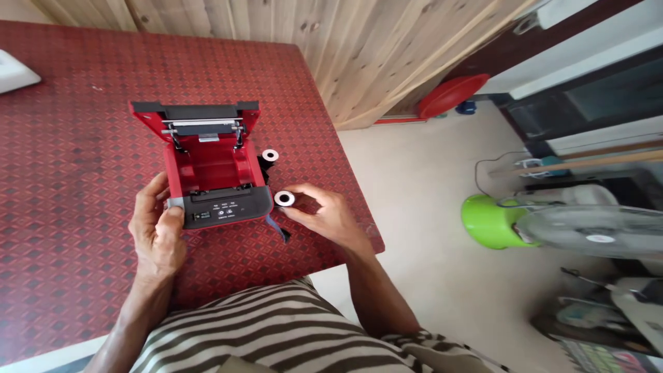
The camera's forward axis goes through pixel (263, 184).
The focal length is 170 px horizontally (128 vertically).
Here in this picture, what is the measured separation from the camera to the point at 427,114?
4.950 feet

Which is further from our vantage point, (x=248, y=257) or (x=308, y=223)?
(x=248, y=257)

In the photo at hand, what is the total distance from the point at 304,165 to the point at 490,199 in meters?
2.299

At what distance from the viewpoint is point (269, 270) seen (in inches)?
11.22

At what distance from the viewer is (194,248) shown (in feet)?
0.893

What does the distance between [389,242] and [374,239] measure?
1.480 metres

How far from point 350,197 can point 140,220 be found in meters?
0.370

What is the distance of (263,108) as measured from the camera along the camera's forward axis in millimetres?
375

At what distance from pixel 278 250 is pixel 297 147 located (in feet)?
0.900

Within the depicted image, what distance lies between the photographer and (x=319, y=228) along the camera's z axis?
234 millimetres

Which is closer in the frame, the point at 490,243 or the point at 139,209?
the point at 139,209

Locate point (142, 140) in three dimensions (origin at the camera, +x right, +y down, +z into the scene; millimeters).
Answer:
(-218, -105, 300)

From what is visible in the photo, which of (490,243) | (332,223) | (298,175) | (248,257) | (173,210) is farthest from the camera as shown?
(490,243)

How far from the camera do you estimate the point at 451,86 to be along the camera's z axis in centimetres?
128.5

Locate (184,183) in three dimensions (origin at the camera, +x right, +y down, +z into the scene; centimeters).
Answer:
(-11.3, -0.2, 23.8)

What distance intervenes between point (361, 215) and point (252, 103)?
1.137ft

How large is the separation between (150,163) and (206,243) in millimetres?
206

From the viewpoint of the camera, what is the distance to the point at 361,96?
91.2 cm

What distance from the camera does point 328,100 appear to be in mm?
883

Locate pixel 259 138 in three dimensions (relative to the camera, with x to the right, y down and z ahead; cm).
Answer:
(-0.8, -12.8, 34.9)

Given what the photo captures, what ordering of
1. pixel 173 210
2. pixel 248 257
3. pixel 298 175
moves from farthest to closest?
pixel 298 175 > pixel 248 257 > pixel 173 210

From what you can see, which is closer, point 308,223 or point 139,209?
point 139,209

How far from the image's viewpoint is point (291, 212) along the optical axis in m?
0.248
